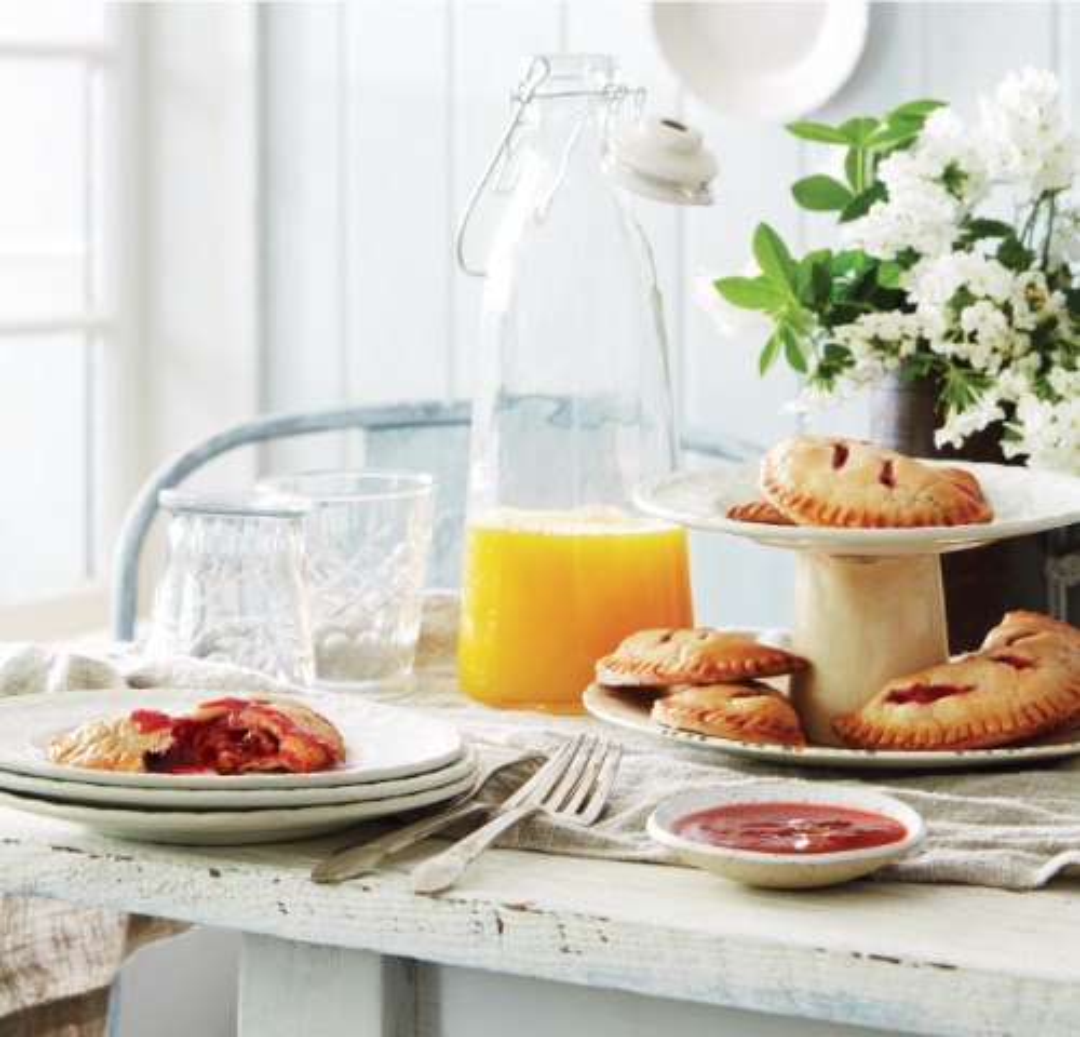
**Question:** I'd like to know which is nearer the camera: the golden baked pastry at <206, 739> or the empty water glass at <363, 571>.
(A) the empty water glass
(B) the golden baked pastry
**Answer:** B

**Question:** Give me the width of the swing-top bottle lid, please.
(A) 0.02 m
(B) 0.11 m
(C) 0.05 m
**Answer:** C

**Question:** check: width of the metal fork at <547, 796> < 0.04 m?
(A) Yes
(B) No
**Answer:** A

